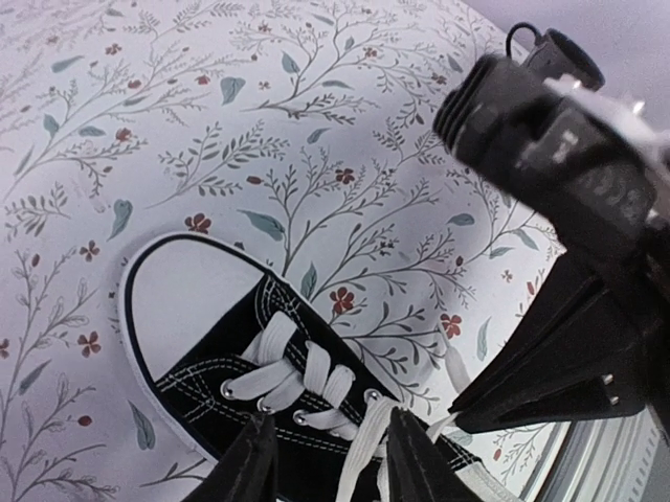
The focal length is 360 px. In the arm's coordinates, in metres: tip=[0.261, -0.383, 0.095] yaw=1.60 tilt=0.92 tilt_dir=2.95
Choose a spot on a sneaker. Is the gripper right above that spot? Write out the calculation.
Sneaker: pixel (226, 344)
Where the gripper would land: (300, 419)
Offset right in the image ≈ -0.032 m
Offset up in the image ≈ 0.029 m
Image right, in the arm's axes = (cos(yaw), sin(yaw)) = (cos(1.60), sin(1.60)) = (-0.029, 1.000)
Image up, in the arm's axes = (-sin(yaw), cos(yaw)) = (-1.000, -0.029)
Move = offset right · image right + offset up · image up = -0.032 · (-0.029, 1.000) + 0.029 · (-1.000, -0.029) = (-0.028, -0.033) m
Goal = tip + move = (0.261, -0.383) + (-0.028, -0.033) = (0.233, -0.416) m
Length of the move = √((-0.028)² + (-0.033)²) = 0.043 m
Lined up (within 0.02 m)? 0.043 ≥ 0.02, so no
